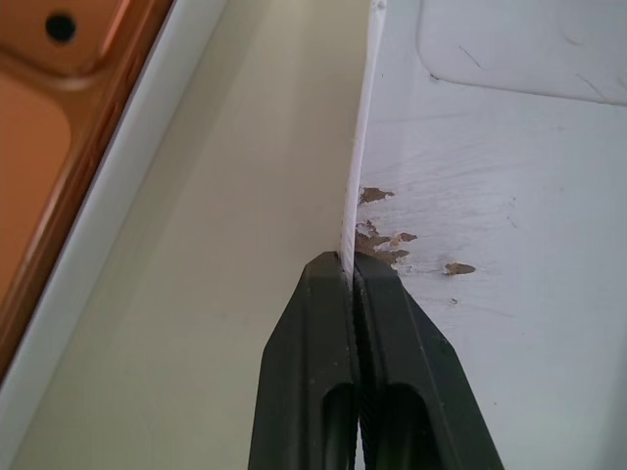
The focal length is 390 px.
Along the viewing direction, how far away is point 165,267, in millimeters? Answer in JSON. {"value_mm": 104}
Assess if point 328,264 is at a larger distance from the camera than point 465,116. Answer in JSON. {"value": false}
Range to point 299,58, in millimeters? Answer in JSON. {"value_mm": 104}
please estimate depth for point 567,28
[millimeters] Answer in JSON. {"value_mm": 106}
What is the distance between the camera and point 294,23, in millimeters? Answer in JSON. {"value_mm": 104}
